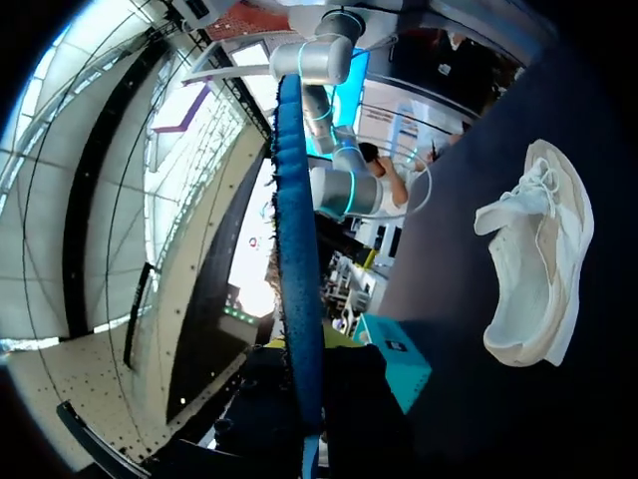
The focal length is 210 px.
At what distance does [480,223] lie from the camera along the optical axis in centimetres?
15.7

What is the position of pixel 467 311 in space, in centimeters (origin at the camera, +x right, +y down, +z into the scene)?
(29.5, 13.3, 32.3)

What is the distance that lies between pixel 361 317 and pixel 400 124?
2303 millimetres

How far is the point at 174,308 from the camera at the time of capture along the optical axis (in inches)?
184.25

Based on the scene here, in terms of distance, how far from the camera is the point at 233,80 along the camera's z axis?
343.4 cm

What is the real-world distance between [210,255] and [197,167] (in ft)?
8.22

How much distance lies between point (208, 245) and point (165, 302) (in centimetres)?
205.7

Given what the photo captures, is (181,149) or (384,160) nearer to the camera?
(384,160)

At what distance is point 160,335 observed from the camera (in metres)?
4.26

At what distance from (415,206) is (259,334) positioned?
23.164ft

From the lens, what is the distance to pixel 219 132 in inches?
176.31

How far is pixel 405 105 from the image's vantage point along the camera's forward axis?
1.95 metres

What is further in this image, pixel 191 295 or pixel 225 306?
pixel 225 306

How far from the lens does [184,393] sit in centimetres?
461.1

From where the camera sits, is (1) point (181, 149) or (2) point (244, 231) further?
(2) point (244, 231)

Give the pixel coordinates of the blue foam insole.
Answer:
[296, 250]

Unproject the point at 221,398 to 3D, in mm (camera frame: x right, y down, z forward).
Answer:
(-3077, 4986, 4950)

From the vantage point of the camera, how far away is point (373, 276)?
9.354 ft
